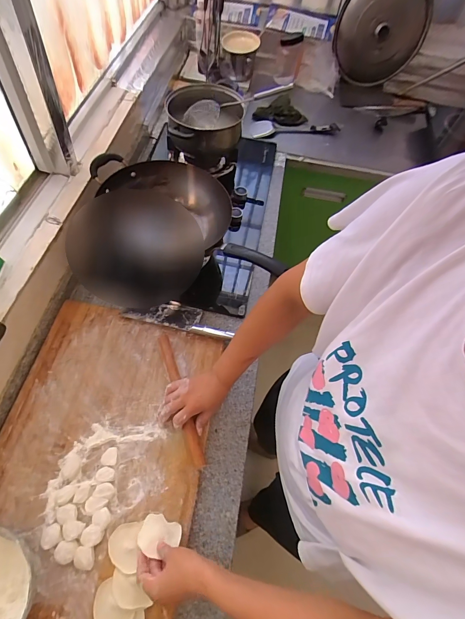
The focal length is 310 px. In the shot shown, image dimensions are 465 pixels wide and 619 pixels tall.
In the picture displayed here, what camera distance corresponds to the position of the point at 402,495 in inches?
9.92

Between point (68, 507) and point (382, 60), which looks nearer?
point (68, 507)

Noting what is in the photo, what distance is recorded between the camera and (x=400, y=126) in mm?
1252

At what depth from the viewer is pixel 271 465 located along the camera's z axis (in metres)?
1.286

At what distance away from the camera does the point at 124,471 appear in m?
0.542

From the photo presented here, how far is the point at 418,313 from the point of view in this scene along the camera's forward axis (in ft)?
0.859

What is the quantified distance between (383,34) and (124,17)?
92.7cm

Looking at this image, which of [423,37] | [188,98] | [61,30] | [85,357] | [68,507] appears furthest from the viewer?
[423,37]

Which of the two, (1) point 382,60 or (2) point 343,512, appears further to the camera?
(1) point 382,60

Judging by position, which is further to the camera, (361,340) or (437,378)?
(361,340)

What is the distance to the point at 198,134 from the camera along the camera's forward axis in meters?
0.840

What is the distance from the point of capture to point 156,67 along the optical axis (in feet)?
3.535

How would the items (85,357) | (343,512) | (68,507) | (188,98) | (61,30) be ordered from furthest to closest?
1. (188,98)
2. (61,30)
3. (85,357)
4. (68,507)
5. (343,512)

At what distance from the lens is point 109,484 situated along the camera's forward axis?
515 millimetres

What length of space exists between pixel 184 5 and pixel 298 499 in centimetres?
166.5

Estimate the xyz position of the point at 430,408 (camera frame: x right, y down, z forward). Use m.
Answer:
(0.145, 0.075, 0.234)

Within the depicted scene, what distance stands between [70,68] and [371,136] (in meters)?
1.024

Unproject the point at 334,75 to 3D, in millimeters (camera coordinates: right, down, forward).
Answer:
(389, -904, 1299)

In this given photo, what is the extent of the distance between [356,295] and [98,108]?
36.41 inches

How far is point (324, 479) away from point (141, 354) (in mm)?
451

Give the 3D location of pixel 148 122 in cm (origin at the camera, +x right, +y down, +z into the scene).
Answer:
(-28.8, -61.9, 105.9)

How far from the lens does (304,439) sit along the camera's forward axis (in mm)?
391

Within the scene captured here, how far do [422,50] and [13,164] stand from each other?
1.477m
